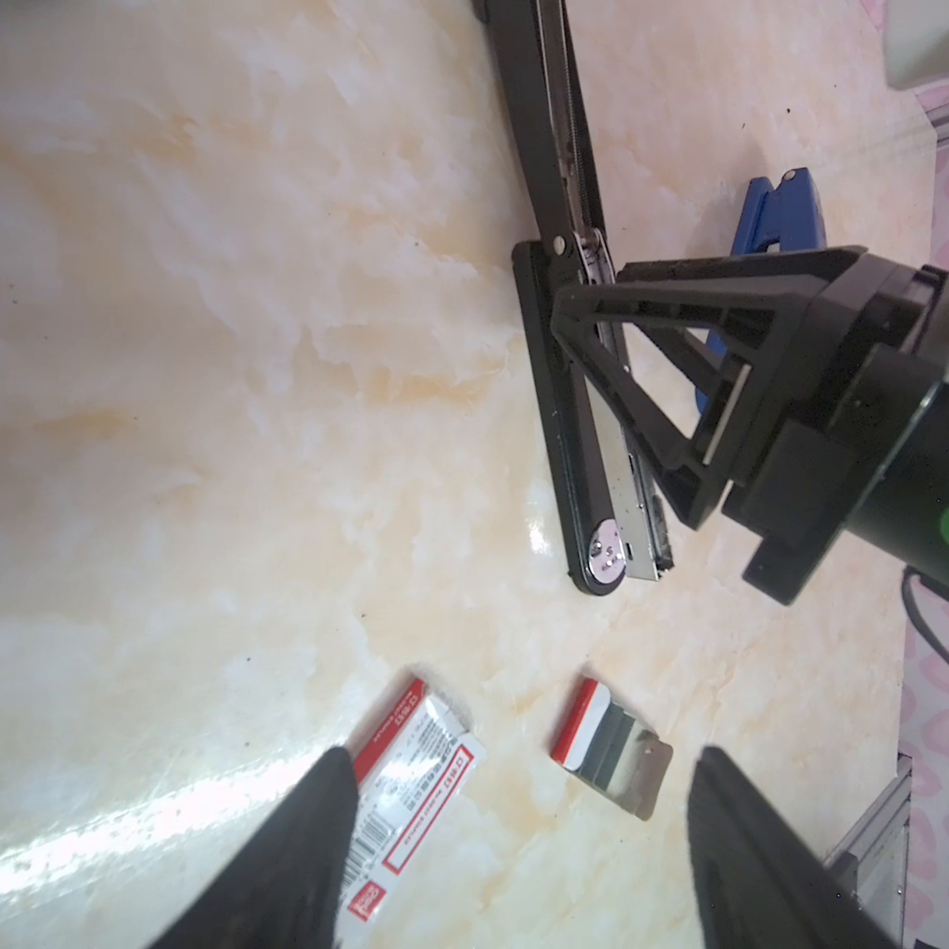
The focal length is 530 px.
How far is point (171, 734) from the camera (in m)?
0.147
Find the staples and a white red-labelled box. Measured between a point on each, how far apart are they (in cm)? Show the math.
Staples: pixel (628, 752), depth ≈ 27.1 cm
White red-labelled box: pixel (414, 781), depth ≈ 18.5 cm
Gap in the image plane ≈ 9.7 cm
Depth gap = 27.1 − 18.5 = 8.6 cm
Total distance = √(gap in the image plane² + depth gap²) = √(9.7² + 8.6²) = 13.0 cm
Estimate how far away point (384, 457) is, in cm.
18.5
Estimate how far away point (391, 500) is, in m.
0.187
